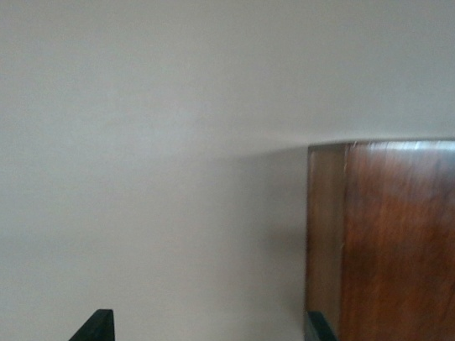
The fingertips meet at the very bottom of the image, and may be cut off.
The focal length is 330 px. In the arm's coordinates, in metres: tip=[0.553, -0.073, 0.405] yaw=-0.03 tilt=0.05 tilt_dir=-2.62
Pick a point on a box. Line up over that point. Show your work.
Box: at (412, 269)
Where the gripper would land: (235, 212)
Offset right in the picture ≈ 0.204 m
Offset up in the picture ≈ -0.037 m
Picture right, in the arm's axes = (cos(yaw), sin(yaw)) = (cos(-0.03), sin(-0.03)) = (1.000, -0.030)
Picture up, in the arm's axes = (-sin(yaw), cos(yaw)) = (0.030, 1.000)
Move = offset right × picture right + offset up × picture up = 0.204 × (1.000, -0.030) + (-0.037) × (0.030, 1.000) = (0.203, -0.043) m
Goal = tip + move = (0.553, -0.073) + (0.203, -0.043) = (0.756, -0.116) m
Distance to move = √(0.203² + (-0.043)²) = 0.208 m
Lined up before the move (within 0.02 m)? 0.208 ≥ 0.02, so no
